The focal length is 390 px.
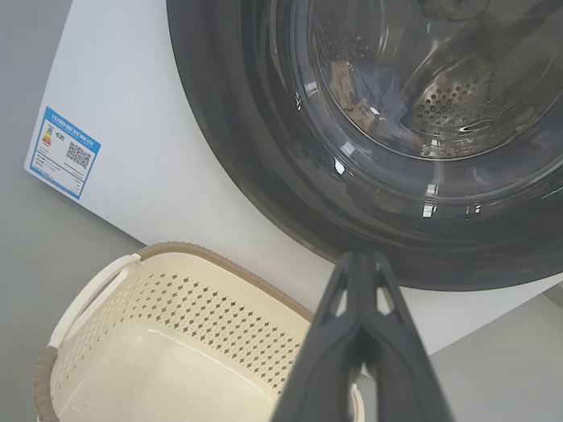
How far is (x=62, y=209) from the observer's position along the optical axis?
57.9 cm

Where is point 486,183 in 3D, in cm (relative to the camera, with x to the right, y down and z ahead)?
(21.1, -2.9, 37.1)

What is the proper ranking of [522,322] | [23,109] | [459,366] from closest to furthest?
1. [23,109]
2. [459,366]
3. [522,322]

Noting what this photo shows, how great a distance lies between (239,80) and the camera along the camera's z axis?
372 millimetres

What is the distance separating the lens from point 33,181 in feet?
1.908

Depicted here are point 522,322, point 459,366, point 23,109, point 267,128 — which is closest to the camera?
point 267,128

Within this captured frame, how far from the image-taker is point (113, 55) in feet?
1.413

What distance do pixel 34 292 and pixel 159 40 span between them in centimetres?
31.0

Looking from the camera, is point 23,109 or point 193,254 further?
point 23,109

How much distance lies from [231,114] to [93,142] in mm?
200

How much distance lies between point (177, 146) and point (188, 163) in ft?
0.074

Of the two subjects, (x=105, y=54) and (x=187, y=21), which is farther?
(x=105, y=54)

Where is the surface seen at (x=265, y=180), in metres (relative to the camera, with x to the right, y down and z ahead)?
(-0.014, -0.030, 0.417)

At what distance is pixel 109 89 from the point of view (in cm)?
45.5

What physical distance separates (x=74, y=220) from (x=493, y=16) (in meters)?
0.548

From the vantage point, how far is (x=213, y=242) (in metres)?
0.540

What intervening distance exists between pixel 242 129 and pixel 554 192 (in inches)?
12.16

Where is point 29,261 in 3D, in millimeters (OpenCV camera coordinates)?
(-283, 59, 517)

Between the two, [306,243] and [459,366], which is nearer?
[306,243]

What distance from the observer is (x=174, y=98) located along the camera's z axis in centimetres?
43.6

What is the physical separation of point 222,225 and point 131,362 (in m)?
0.191

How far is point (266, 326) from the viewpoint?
0.515 m

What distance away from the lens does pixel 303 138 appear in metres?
0.398
